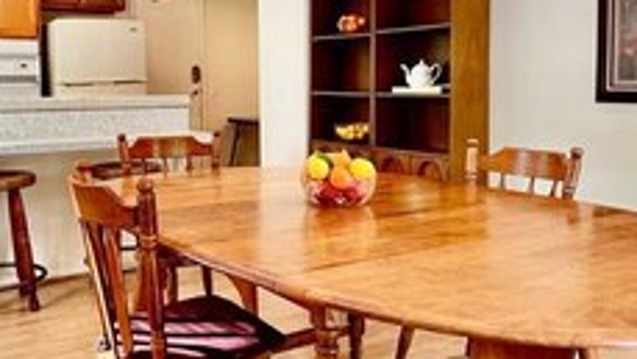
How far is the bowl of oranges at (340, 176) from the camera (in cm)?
208.5
